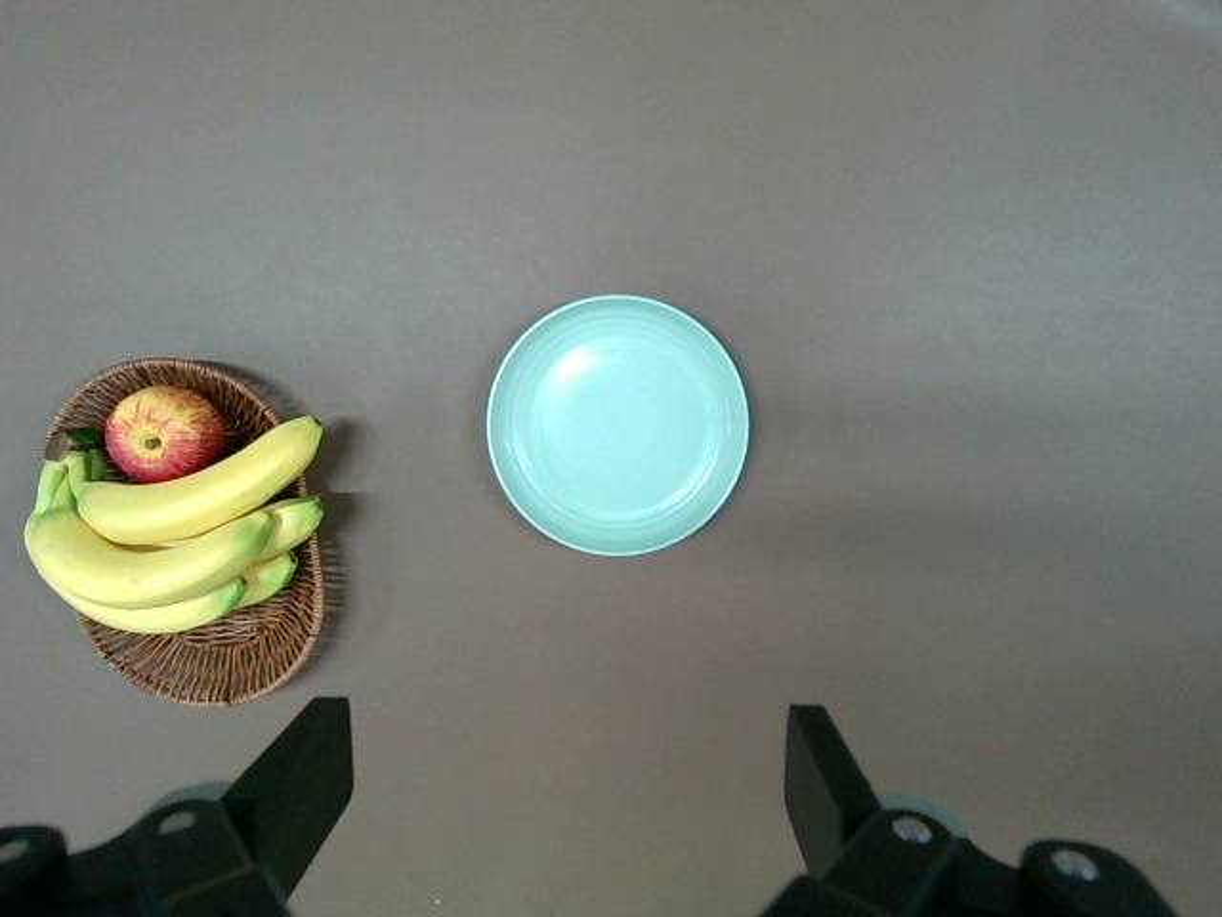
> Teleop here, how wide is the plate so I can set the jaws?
7.9 in
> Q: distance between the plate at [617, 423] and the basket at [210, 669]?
That's roughly 15.5 in.
